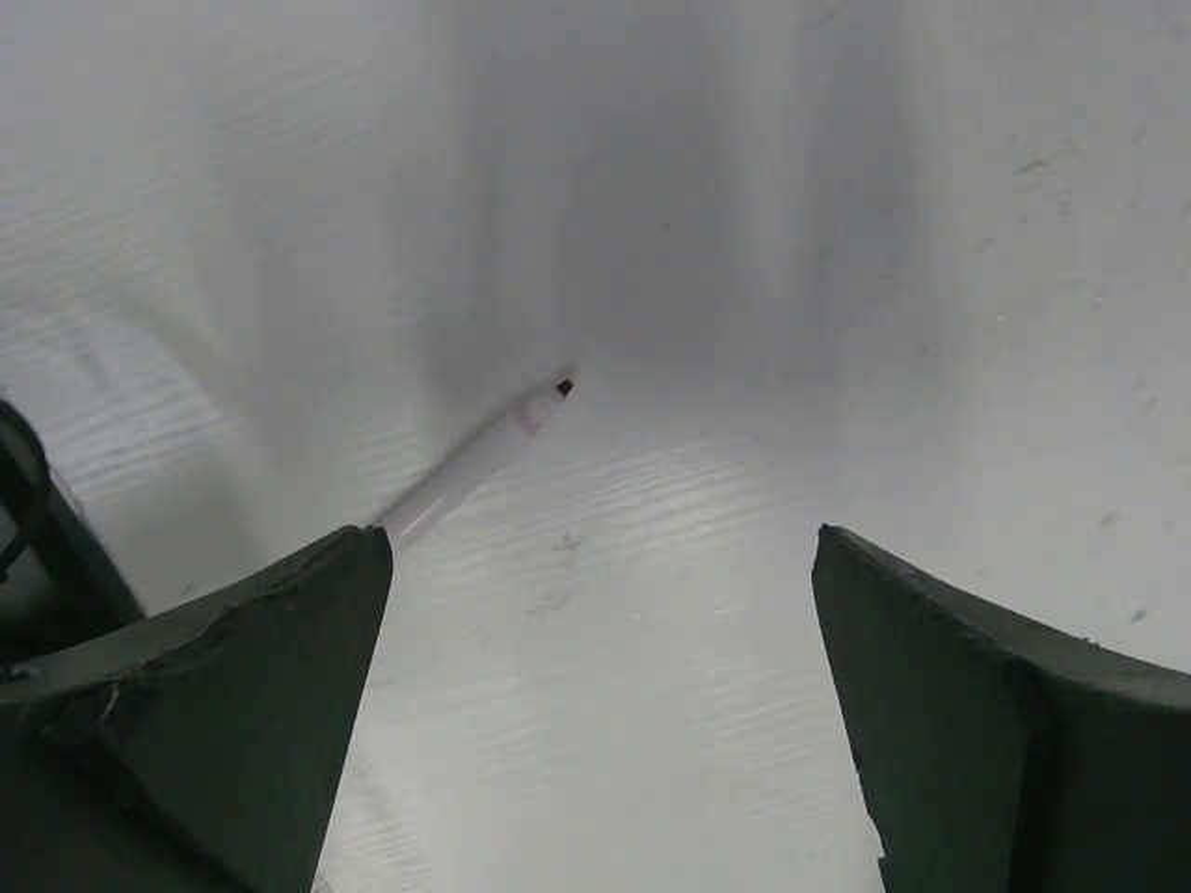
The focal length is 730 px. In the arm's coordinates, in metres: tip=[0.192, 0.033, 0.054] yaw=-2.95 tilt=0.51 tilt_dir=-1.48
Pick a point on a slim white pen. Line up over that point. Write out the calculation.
Slim white pen: at (507, 436)
Where the gripper would land: (590, 464)
Gap right in the image ≈ -0.021 m
Gap up in the image ≈ 0.008 m
Image right, in the arm's axes = (cos(yaw), sin(yaw)) = (cos(-2.95), sin(-2.95)) = (-0.982, -0.190)
Image up, in the arm's axes = (-sin(yaw), cos(yaw)) = (0.190, -0.982)
Move = gap right * image right + gap up * image up = -0.021 * (-0.982, -0.190) + 0.008 * (0.190, -0.982) = (0.022, -0.004) m
New position = tip + move = (0.192, 0.033) + (0.022, -0.004) = (0.214, 0.029) m
Length of the move = sqrt(0.022^2 + (-0.004)^2) = 0.022 m
Already lined up (within 0.02 m)? 0.022 >= 0.02, so no
